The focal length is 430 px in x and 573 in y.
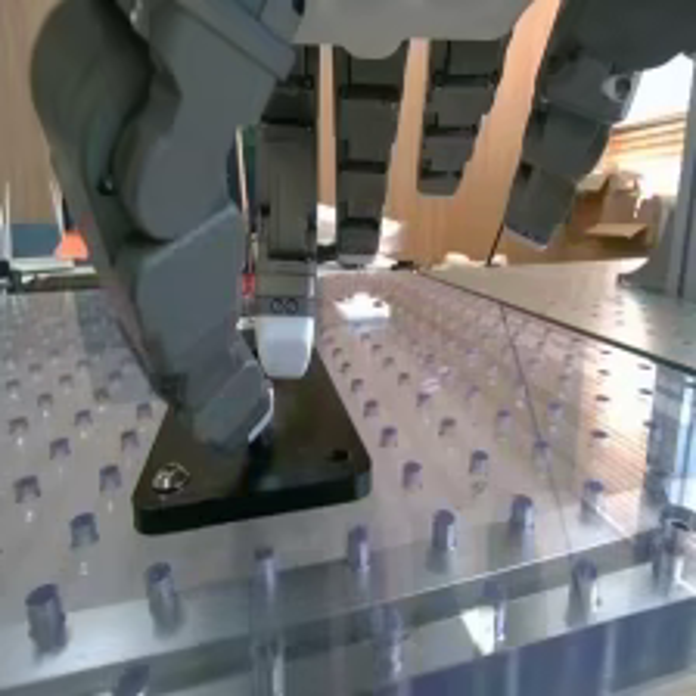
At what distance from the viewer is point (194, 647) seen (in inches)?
3.39

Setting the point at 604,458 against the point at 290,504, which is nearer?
the point at 290,504

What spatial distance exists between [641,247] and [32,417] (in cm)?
317.5

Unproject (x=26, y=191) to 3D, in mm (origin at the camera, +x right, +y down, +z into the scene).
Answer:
(-1861, -669, 2409)

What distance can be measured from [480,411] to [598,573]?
0.085 m

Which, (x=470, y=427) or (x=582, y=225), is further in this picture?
(x=582, y=225)

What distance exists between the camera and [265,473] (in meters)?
0.127

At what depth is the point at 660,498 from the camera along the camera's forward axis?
4.91 inches

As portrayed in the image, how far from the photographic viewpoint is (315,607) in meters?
0.094

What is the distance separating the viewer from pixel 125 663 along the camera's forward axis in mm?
84

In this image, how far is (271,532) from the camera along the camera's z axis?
11.6 cm

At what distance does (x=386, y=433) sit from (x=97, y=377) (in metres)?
0.165

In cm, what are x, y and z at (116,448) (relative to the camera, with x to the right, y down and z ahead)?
(-8.9, 2.9, 15.9)

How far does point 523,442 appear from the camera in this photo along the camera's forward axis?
15.6 centimetres

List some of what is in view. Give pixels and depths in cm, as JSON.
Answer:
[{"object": "black bar", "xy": [306, 458], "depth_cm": 13.4}]

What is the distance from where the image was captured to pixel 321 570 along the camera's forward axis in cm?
10.4

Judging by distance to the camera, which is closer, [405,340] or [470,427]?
[470,427]

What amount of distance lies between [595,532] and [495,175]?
10.415ft
